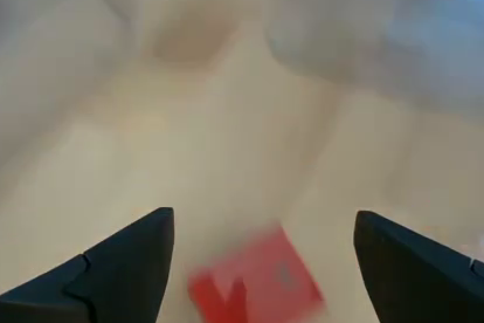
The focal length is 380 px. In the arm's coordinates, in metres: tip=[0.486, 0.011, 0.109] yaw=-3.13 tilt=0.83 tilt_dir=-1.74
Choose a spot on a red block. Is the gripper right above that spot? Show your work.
Red block: pixel (254, 294)
Spot straight below the gripper: (215, 274)
Error right in the picture ~ 0.019 m
Error up in the picture ~ -0.009 m
Picture right, in the arm's axes = (cos(yaw), sin(yaw)) = (cos(-3.13), sin(-3.13)) = (-1.000, -0.012)
Picture up, in the arm's axes = (-sin(yaw), cos(yaw)) = (0.012, -1.000)
Move = error right * picture right + error up * picture up = 0.019 * (-1.000, -0.012) + (-0.009) * (0.012, -1.000) = (-0.019, 0.009) m
Target = tip + move = (0.486, 0.011) + (-0.019, 0.009) = (0.467, 0.020) m
Length of the move = sqrt((-0.019)**2 + 0.009**2) = 0.021 m
Lined up (within 0.02 m)? 0.021 >= 0.02, so no
